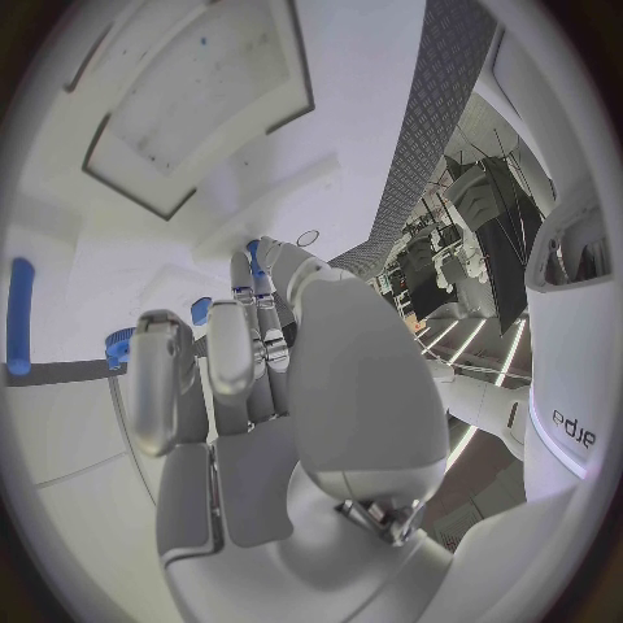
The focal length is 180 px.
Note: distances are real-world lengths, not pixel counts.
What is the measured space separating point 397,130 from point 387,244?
10.18 inches

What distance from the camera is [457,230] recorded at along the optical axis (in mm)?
1585

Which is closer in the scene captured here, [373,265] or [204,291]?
[204,291]

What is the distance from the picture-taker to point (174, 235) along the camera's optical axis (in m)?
0.084

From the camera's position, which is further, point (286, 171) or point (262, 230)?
point (262, 230)

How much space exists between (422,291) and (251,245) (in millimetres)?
2641

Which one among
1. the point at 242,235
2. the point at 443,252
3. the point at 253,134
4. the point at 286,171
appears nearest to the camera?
the point at 253,134

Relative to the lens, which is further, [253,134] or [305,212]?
[305,212]

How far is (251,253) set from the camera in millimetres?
128

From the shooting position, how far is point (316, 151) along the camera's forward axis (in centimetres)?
7.9

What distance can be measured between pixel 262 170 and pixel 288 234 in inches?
2.39

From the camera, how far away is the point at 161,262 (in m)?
0.095

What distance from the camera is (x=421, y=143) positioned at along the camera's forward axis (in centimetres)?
9.7

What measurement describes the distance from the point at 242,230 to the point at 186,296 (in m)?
0.083

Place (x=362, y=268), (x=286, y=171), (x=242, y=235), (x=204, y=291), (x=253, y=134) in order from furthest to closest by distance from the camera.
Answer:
(x=362, y=268)
(x=204, y=291)
(x=242, y=235)
(x=286, y=171)
(x=253, y=134)

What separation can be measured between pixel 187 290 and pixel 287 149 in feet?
0.414

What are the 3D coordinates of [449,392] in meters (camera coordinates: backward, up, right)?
(-0.328, -0.162, 0.357)

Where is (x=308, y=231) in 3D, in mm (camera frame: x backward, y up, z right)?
(-148, 56, 2)

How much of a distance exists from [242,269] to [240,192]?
50 millimetres

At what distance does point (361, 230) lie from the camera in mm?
199

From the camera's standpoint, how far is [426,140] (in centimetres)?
9.4

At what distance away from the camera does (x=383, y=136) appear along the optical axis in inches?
3.26

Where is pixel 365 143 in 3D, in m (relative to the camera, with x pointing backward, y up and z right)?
(-0.084, 0.082, 0.036)
